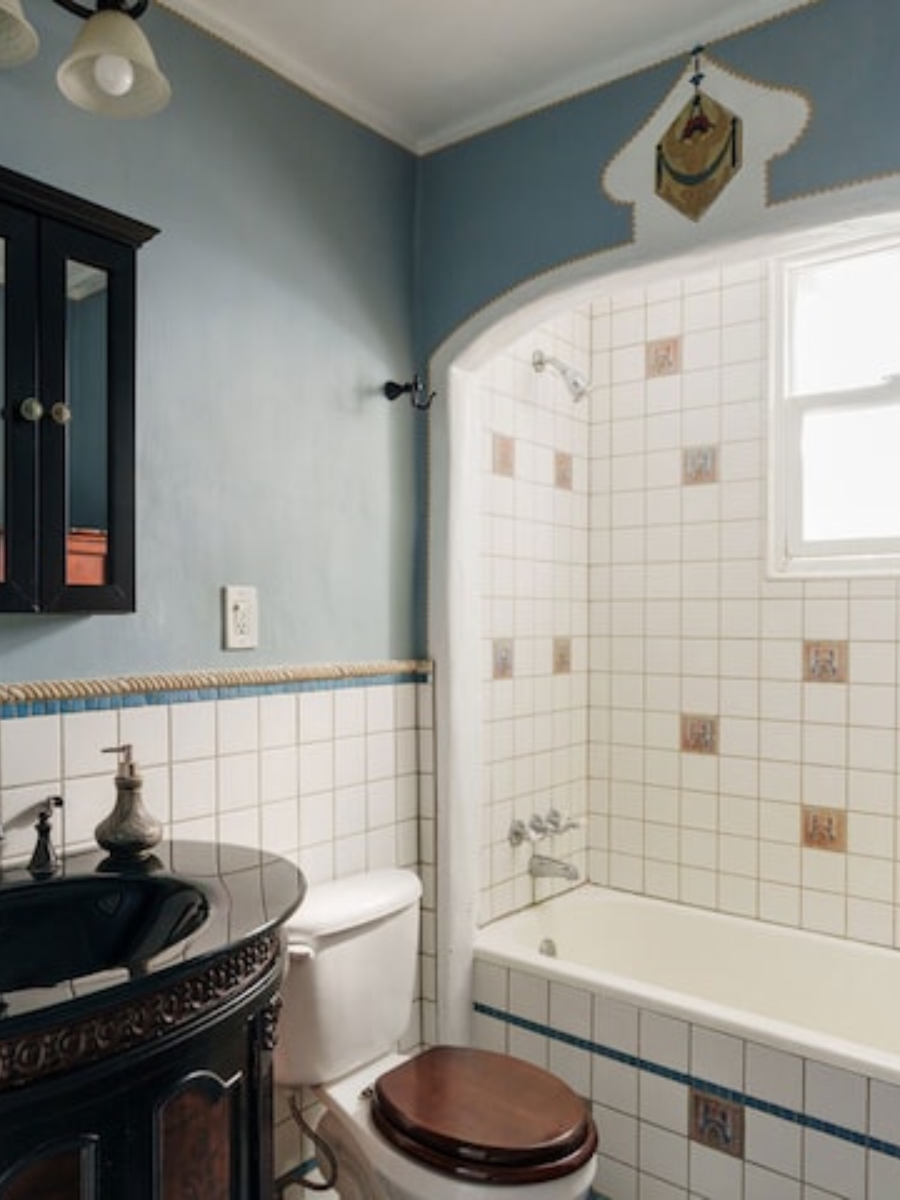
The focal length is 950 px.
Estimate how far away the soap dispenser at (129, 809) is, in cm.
160.7
